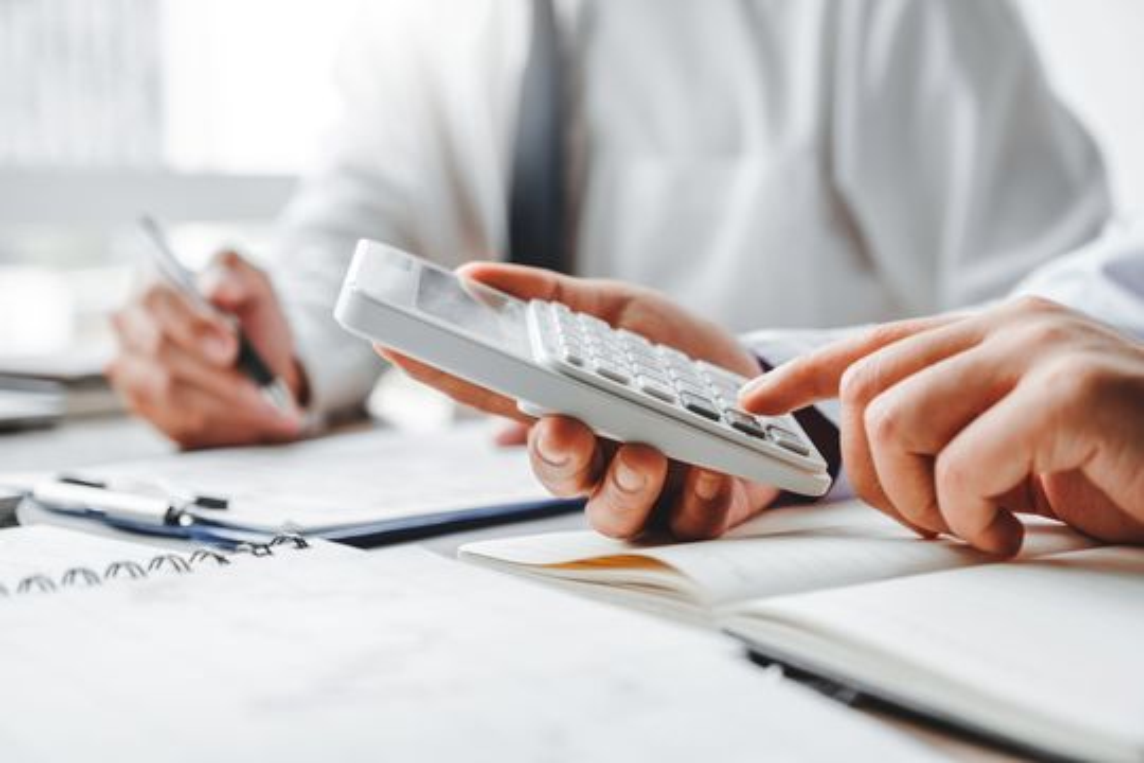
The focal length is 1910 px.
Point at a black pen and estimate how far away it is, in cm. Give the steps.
Location: (193, 293)
Opposite edges: (140, 219), (291, 410)
Size in the image = √((291 - 140)² + (410 - 219)²) = 243 px
Physical size ≈ 11.5 cm
Depth = focal length · physical size / size in the image = 1910 · 11.5 / 243 = 90.4 cm
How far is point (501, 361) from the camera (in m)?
0.598
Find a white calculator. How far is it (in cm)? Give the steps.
Location: (573, 369)
Opposite edges: (348, 280), (827, 475)
Size in the image = √((827 - 348)² + (475 - 280)²) = 517 px
Physical size ≈ 16.5 cm
Depth = focal length · physical size / size in the image = 1910 · 16.5 / 517 = 61.0 cm
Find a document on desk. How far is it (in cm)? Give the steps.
Location: (352, 482)
Opposite edges: (85, 477), (568, 503)
Size in the image = √((568 - 85)² + (503 - 477)²) = 484 px
Physical size ≈ 19.2 cm
Depth = focal length · physical size / size in the image = 1910 · 19.2 / 484 = 75.8 cm
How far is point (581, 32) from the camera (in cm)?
123.3
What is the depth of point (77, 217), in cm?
128.3
